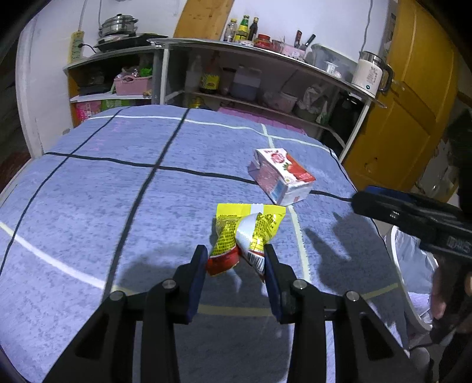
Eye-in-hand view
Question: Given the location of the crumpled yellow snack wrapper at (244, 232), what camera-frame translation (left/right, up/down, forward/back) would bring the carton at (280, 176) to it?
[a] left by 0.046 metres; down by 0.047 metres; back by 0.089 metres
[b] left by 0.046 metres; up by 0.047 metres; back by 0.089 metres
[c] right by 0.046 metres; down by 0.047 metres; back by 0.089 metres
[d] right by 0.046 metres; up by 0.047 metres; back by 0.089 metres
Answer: [a] left by 0.046 metres; down by 0.047 metres; back by 0.089 metres

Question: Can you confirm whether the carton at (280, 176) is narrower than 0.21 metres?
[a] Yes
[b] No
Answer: [a] Yes

